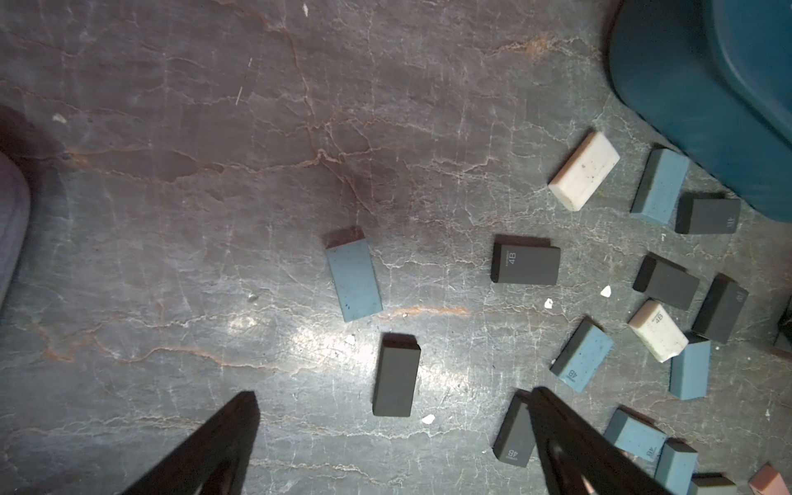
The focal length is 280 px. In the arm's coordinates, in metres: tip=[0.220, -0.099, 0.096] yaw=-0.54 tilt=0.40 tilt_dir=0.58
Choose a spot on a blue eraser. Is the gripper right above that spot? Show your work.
Blue eraser: pixel (587, 349)
Spot straight below the gripper: (371, 319)
Error right in the picture ~ 0.156 m
Error up in the picture ~ -0.033 m
Picture right, in the arm's axes = (cos(yaw), sin(yaw)) = (cos(-0.54), sin(-0.54)) = (0.858, -0.514)
Picture up, in the arm's axes = (-sin(yaw), cos(yaw)) = (0.514, 0.858)
Move = error right * picture right + error up * picture up = 0.156 * (0.858, -0.514) + (-0.033) * (0.514, 0.858) = (0.117, -0.108) m
New position = tip + move = (0.220, -0.099) + (0.117, -0.108) = (0.337, -0.207) m
Distance to move = sqrt(0.117**2 + (-0.108)**2) = 0.159 m
Lined up (within 0.02 m)? 0.159 >= 0.02, so no
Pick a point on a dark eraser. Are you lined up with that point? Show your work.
Dark eraser: pixel (521, 263)
Spot straight below the gripper: (371, 319)
Error right in the picture ~ 0.100 m
Error up in the picture ~ 0.028 m
Picture right, in the arm's axes = (cos(yaw), sin(yaw)) = (cos(-0.54), sin(-0.54)) = (0.858, -0.514)
Picture up, in the arm's axes = (-sin(yaw), cos(yaw)) = (0.514, 0.858)
Move = error right * picture right + error up * picture up = 0.100 * (0.858, -0.514) + 0.028 * (0.514, 0.858) = (0.100, -0.027) m
New position = tip + move = (0.220, -0.099) + (0.100, -0.027) = (0.320, -0.126) m
Distance to move = sqrt(0.100**2 + (-0.027)**2) = 0.104 m
Lined up (within 0.02 m)? 0.104 >= 0.02, so no
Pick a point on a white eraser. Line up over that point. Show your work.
White eraser: pixel (587, 169)
Spot straight below the gripper: (371, 319)
Error right in the picture ~ 0.144 m
Error up in the picture ~ 0.086 m
Picture right, in the arm's axes = (cos(yaw), sin(yaw)) = (cos(-0.54), sin(-0.54)) = (0.858, -0.514)
Picture up, in the arm's axes = (-sin(yaw), cos(yaw)) = (0.514, 0.858)
Move = error right * picture right + error up * picture up = 0.144 * (0.858, -0.514) + 0.086 * (0.514, 0.858) = (0.168, 0.000) m
New position = tip + move = (0.220, -0.099) + (0.168, 0.000) = (0.388, -0.099) m
Distance to move = sqrt(0.168**2 + 0.000**2) = 0.168 m
Already lined up (within 0.02 m)? 0.168 >= 0.02, so no
